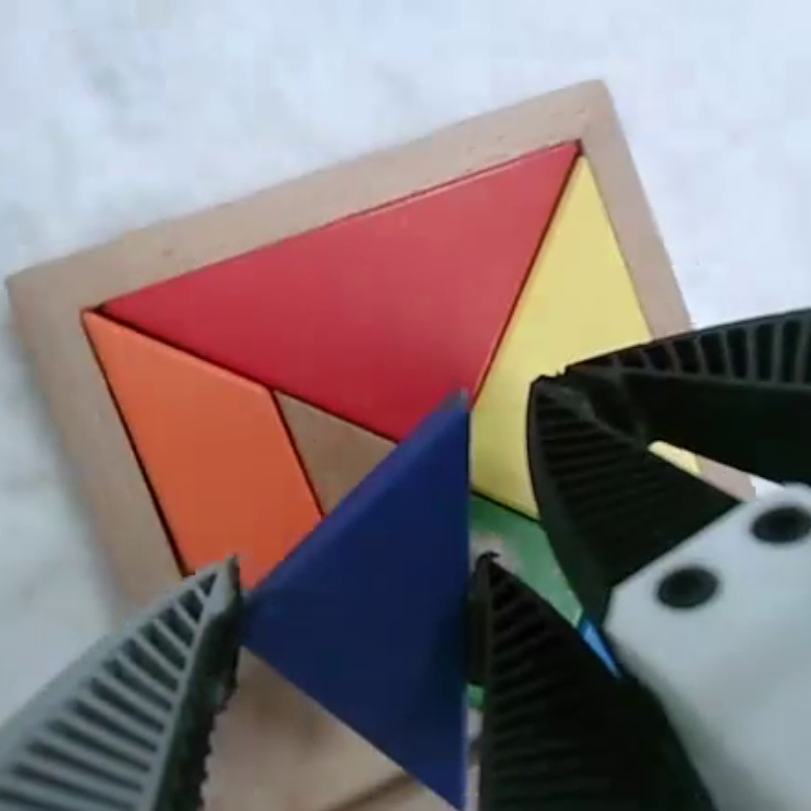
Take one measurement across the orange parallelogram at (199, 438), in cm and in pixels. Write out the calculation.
Actual span ≈ 2.7 cm
Opposite edges: (140, 463), (276, 407)
Span in pixels = sqrt((276 - 140)^2 + (463 - 407)^2) = 147 px
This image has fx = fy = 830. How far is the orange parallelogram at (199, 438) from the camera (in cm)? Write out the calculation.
Distance = focal length * actual span / span in pixels = 830 * 2.7 / 147 = 15.2 cm
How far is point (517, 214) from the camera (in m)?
0.16
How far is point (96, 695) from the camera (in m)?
0.10
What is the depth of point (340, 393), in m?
0.15
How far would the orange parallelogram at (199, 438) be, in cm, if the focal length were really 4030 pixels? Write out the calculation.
Distance = focal length * actual span / span in pixels = 4030 * 2.7 / 147 = 74.0 cm
